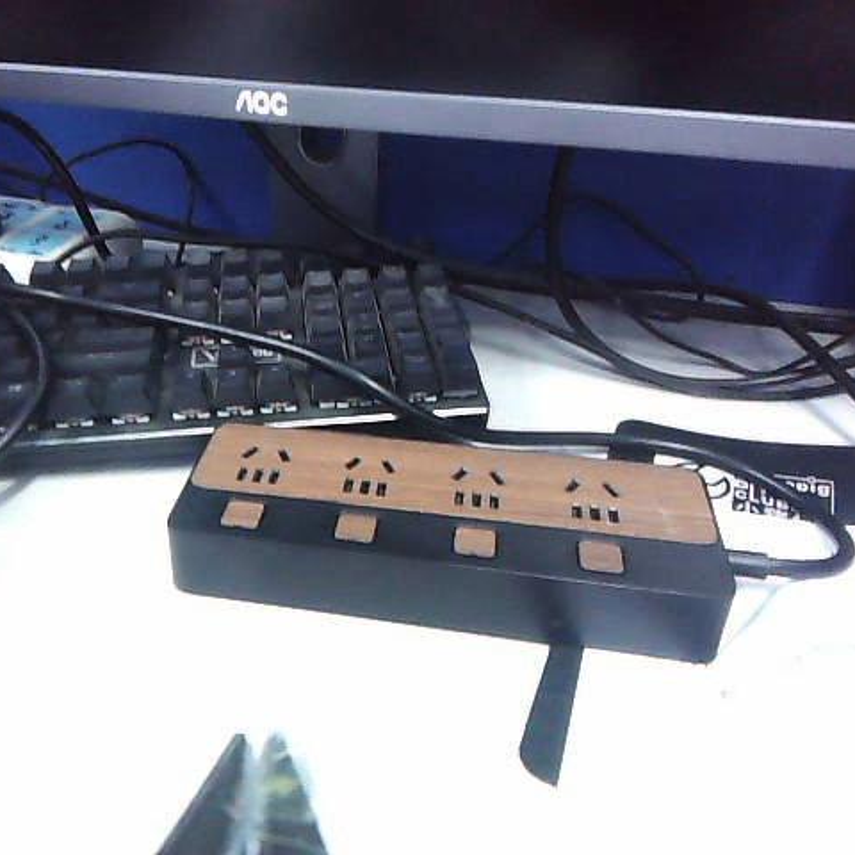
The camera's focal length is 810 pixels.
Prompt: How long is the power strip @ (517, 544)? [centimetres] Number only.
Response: 19.7

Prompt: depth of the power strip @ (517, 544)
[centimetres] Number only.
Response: 28.9

